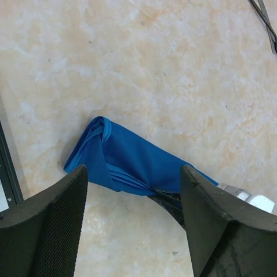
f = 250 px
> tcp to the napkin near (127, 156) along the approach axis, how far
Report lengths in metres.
Still 0.118 m.
